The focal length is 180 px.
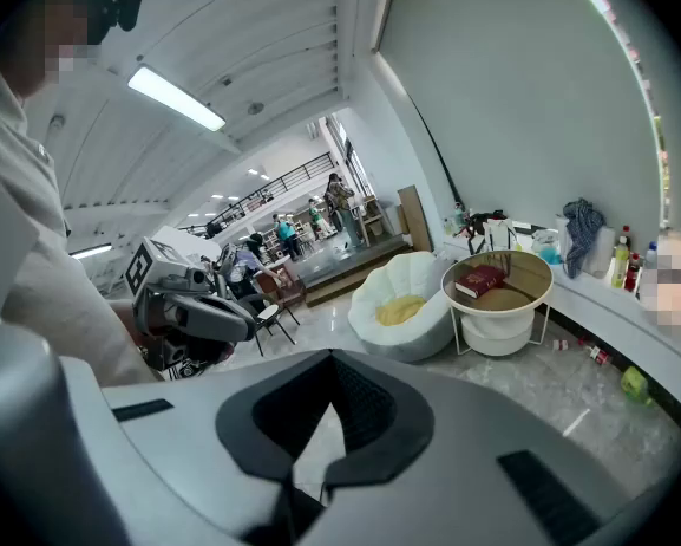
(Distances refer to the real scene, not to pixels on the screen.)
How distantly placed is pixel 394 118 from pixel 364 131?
1265 millimetres

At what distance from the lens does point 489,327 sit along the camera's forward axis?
72.6cm

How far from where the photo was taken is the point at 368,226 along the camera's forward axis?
12.730 feet

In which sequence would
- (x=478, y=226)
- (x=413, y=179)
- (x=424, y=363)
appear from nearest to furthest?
(x=424, y=363) → (x=478, y=226) → (x=413, y=179)

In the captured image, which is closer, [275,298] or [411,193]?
[411,193]

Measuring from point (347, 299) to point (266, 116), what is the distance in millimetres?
2954

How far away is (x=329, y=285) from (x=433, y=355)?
1970mm

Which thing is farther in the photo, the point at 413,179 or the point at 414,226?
the point at 414,226

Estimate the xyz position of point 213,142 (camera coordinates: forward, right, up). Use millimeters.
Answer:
(1653, -1657, 1684)

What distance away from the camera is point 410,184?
2056mm

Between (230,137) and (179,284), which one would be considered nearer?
(179,284)

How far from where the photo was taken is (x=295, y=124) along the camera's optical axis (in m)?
2.200

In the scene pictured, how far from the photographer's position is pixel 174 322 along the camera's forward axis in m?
0.155

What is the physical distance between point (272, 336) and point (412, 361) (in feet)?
6.124

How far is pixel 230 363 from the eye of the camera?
1992mm

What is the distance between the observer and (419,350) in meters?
1.016

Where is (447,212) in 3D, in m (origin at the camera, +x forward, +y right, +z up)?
(1.700, 1.168, 0.645)

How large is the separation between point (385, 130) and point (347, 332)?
7.986ft

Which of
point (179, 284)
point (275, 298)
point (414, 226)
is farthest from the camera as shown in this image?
point (275, 298)

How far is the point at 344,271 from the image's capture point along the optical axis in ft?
9.441

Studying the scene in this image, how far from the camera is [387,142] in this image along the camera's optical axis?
196.0 cm

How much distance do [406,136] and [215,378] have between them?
7.146 ft

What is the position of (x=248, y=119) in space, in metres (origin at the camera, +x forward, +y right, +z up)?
(1.844, -1.308, 2.174)
